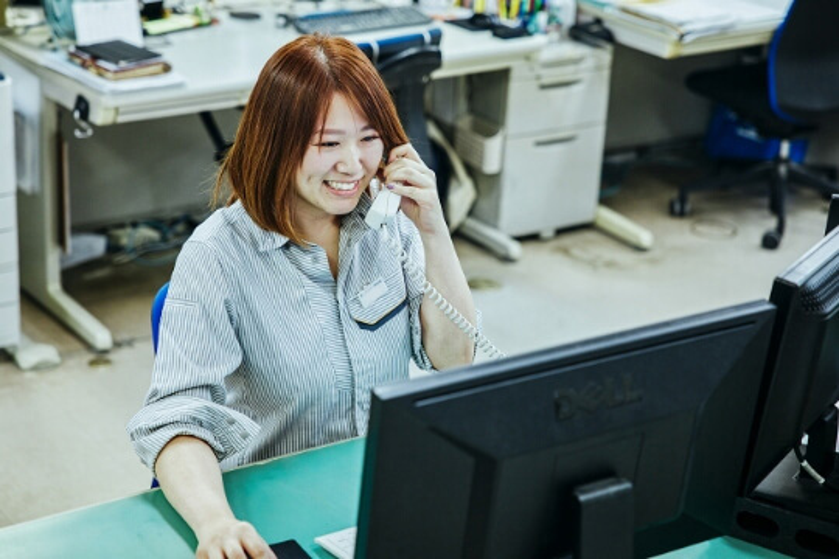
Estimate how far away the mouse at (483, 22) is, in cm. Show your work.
Endpoints: (469, 21), (497, 21)
Actual span ≈ 9.1 cm
Span in the image = 497 − 469 = 28 px
Focal length ≈ 1300 px
Distance = focal length × actual span ÷ span in the image = 1300 × 9.1 ÷ 28 = 422.5 cm
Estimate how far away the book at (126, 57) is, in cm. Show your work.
Endpoints: (68, 52), (171, 69)
Actual span ≈ 27.2 cm
Span in the image = √((171 − 68)² + (69 − 52)²) = 104 px
Distance = focal length × actual span ÷ span in the image = 1300 × 27.2 ÷ 104 = 340.0 cm
